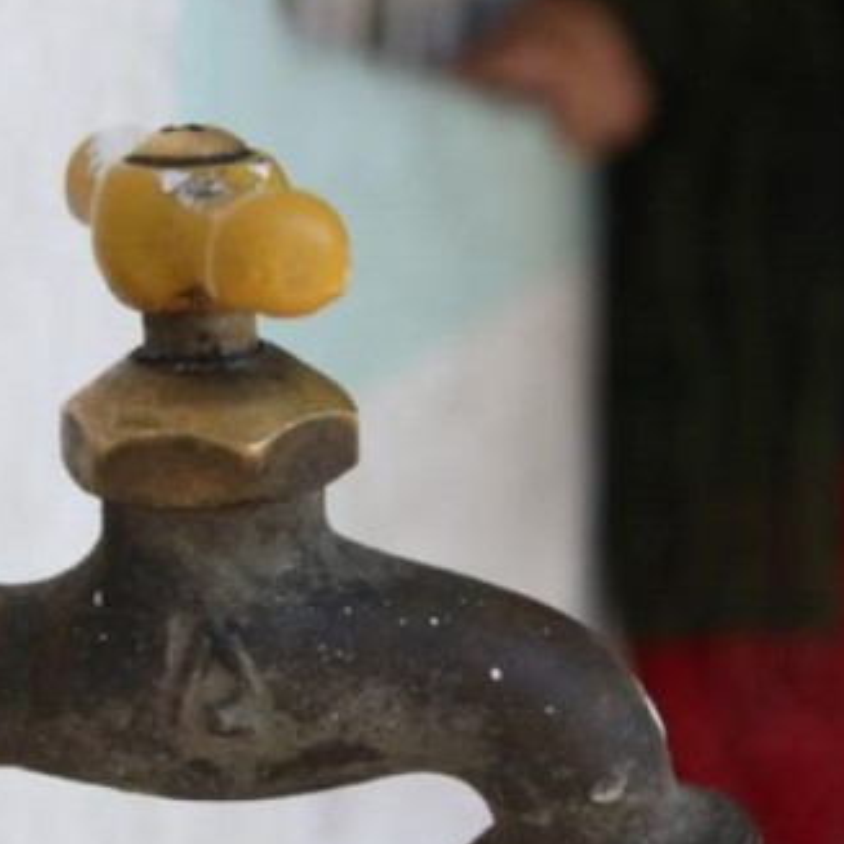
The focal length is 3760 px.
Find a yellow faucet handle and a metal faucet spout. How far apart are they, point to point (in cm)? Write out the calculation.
Yellow faucet handle: at (205, 225), depth ~ 33.7 cm
Metal faucet spout: at (375, 703), depth ~ 34.8 cm
Difference across the image ~ 4.6 cm
Depth difference = 34.8 - 33.7 = 1.1 cm
Straight-line distance = sqrt(difference across the image**2 + depth difference**2) = sqrt(4.6**2 + 1.1**2) = 4.7 cm
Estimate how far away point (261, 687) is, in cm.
34.6
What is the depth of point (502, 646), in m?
0.349
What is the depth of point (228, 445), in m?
0.342
